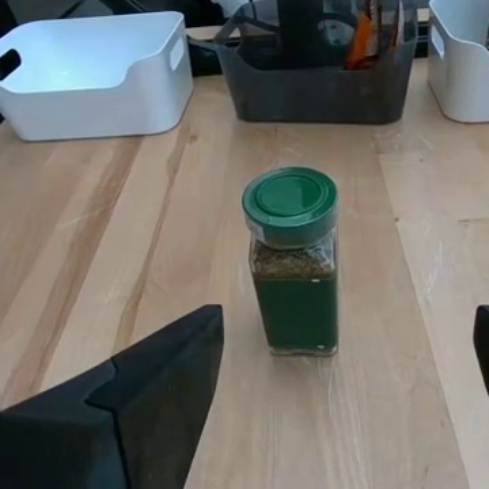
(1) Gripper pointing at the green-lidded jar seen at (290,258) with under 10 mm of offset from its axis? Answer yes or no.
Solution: no
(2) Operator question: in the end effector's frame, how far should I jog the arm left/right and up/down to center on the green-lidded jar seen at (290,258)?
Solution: 19 mm to the left, 22 mm down
